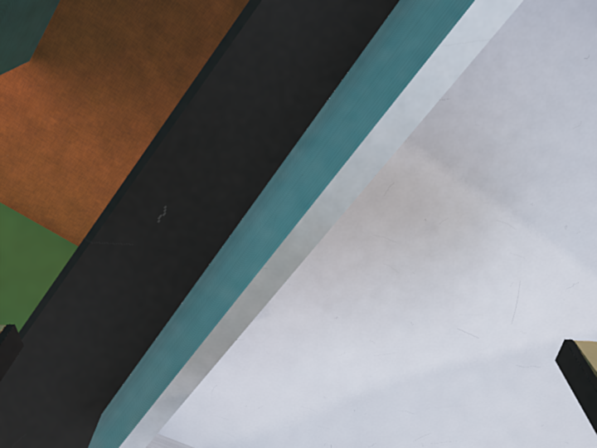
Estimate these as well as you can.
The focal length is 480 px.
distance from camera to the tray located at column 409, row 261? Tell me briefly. Depth: 12.9 cm.
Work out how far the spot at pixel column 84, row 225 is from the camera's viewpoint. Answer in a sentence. The depth is 118.3 cm.
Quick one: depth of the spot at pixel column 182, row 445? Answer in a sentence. The spot at pixel column 182, row 445 sits about 17.0 cm away.
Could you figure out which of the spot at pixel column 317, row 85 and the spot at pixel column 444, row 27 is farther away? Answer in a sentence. The spot at pixel column 317, row 85 is further away.
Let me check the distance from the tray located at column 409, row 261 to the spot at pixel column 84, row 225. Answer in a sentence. That's roughly 119.4 cm.
